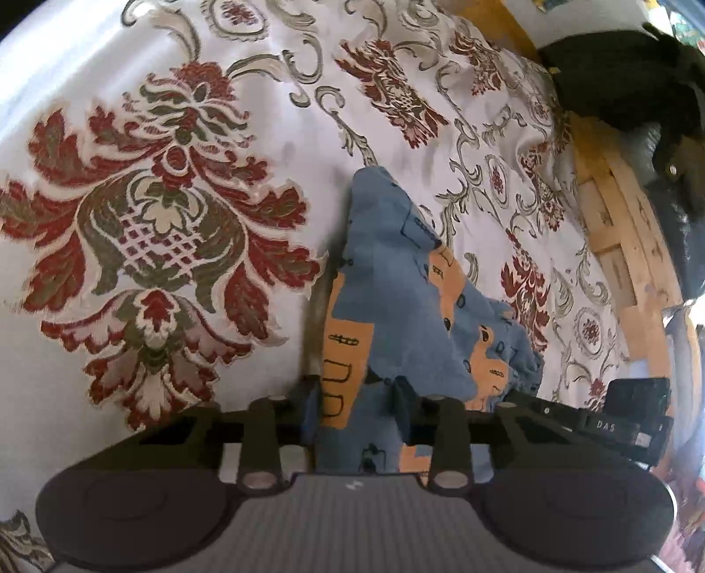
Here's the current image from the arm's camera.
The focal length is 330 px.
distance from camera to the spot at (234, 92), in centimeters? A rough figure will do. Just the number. 16
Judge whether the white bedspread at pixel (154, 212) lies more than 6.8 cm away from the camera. yes
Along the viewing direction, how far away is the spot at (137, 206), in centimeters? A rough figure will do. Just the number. 11
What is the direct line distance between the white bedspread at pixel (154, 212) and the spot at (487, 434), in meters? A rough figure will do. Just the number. 0.15
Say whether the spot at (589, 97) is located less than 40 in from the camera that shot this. yes
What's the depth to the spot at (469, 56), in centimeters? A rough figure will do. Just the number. 40
